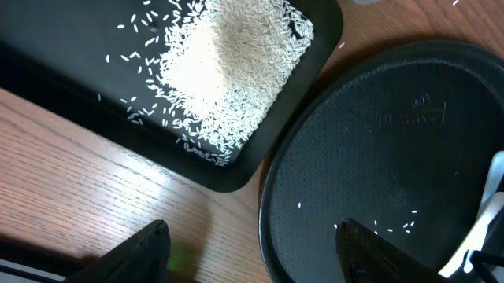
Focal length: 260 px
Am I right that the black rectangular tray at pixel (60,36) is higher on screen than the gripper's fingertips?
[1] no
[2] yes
[2] yes
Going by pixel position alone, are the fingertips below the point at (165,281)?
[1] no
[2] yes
[1] no
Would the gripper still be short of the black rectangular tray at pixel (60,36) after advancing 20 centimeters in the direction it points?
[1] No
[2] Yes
[1] No
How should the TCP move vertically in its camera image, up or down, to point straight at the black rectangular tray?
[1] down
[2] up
[2] up
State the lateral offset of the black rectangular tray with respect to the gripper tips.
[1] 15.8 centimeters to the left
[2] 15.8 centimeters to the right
[1] 15.8 centimeters to the left
